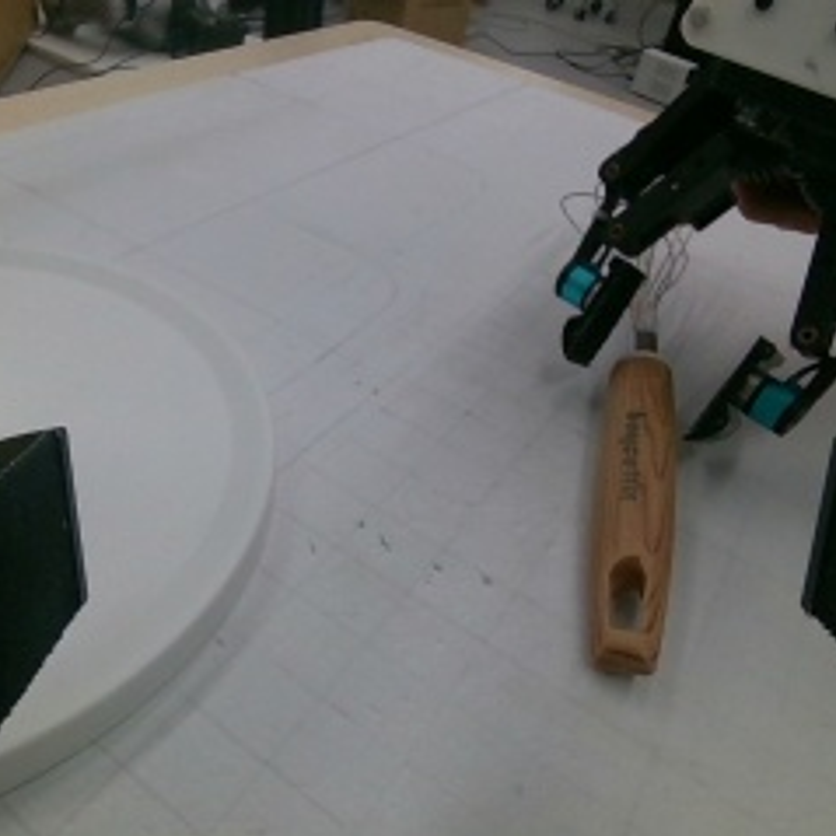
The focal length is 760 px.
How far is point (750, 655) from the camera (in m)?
0.208
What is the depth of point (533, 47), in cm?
297.8
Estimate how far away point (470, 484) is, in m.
0.243
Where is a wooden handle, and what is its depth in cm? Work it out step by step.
Position in the image: (638, 508)
Edges: (593, 510), (676, 514)
Size in the image = √((676 − 593)² + (514 − 510)²) = 83 px
Real size ≈ 2.4 cm
Distance from the camera = focal length × real size / size in the image = 760 × 2.4 / 83 = 22.0 cm
